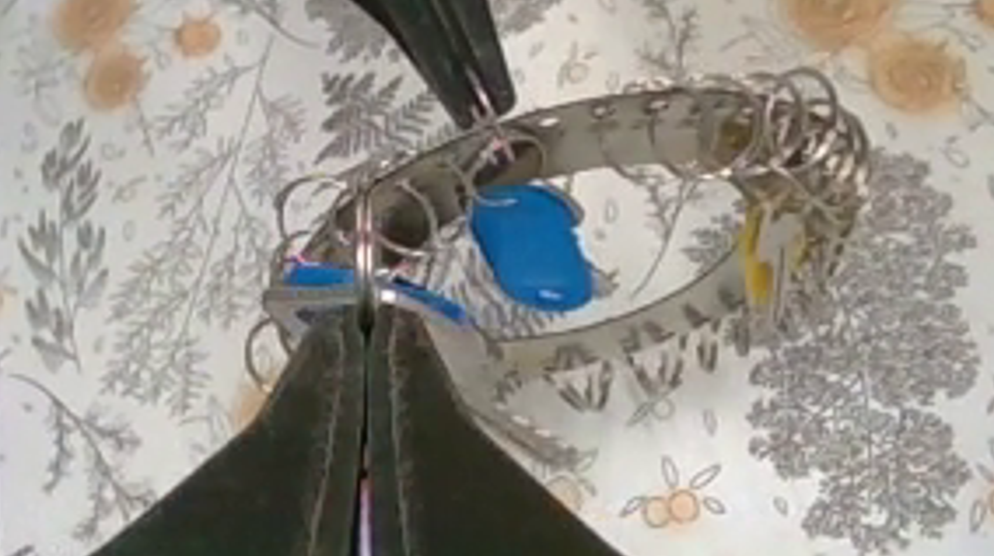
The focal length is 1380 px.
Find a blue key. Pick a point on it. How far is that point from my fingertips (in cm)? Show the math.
Where the fingertips would meet: pixel (370, 342), depth ≈ 14.9 cm
Blue key: pixel (526, 222), depth ≈ 29.2 cm
Forward = object depth − fingertip depth = 29.2 − 14.9 = 14.3 cm
Right of the fingertips ≈ 3.2 cm
Down from the fingertips ≈ -0.7 cm
Total distance = √(forward² + right² + down²) = √(14.3² + 3.2² + (-0.7)²) = 14.7 cm
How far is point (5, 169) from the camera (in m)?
0.564
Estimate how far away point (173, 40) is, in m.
0.569
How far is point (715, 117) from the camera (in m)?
0.285
